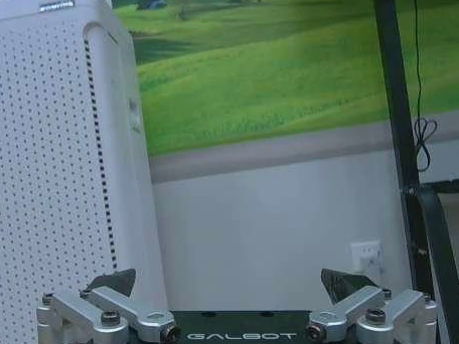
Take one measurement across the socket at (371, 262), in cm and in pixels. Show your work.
Actual size ~ 8.3 cm
Opposite edges: (352, 264), (382, 262)
Size in the image = sqrt((382 - 352)**2 + (264 - 262)**2) = 30 px
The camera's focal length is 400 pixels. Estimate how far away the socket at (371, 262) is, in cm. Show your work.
Distance = focal length * actual size / size in the image = 400 * 8.3 / 30 = 110.7 cm
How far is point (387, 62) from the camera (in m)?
1.020
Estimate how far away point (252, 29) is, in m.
1.171
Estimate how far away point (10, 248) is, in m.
0.742
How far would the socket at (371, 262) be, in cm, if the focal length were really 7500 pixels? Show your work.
Distance = focal length * actual size / size in the image = 7500 * 8.3 / 30 = 2075.0 cm
